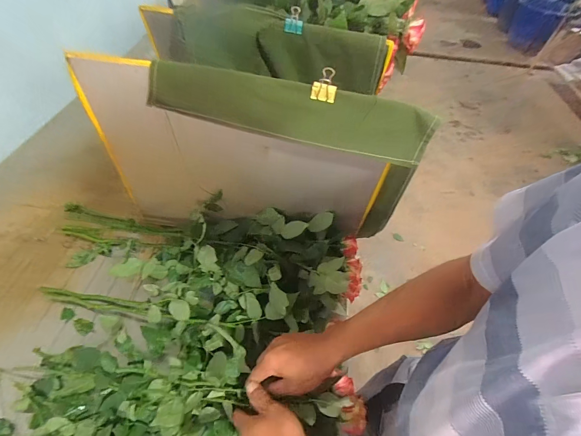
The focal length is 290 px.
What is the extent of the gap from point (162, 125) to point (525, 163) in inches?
88.84

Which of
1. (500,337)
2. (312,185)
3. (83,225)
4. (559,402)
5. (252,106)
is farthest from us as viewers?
(83,225)

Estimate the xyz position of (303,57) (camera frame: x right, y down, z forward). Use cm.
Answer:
(2.6, -32.0, 59.0)

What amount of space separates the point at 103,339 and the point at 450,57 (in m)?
2.724

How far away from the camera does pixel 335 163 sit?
0.509 m

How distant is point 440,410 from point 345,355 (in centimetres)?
12.9

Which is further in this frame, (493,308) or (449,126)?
(449,126)

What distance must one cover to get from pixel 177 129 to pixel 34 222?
50.0cm

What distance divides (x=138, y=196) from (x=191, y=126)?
0.232m

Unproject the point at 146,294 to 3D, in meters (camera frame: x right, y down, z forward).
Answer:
(-0.299, 0.159, 0.614)

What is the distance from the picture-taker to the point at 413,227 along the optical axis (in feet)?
5.513

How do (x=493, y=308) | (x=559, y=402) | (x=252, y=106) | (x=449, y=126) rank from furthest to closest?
(x=449, y=126)
(x=252, y=106)
(x=493, y=308)
(x=559, y=402)

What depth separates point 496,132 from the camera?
207.7 cm

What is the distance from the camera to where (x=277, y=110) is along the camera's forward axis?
1.427 feet

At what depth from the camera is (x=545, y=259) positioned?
10.17 inches

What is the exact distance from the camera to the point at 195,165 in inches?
21.71

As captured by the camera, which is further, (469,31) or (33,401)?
(469,31)

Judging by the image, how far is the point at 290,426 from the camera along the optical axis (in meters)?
0.355

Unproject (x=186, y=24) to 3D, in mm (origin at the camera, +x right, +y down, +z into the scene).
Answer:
(-206, -380, 581)

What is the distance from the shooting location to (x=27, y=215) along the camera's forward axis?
27.93 inches

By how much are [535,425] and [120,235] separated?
0.750 metres

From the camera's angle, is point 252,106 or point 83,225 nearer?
point 252,106

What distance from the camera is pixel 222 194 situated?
0.614 meters
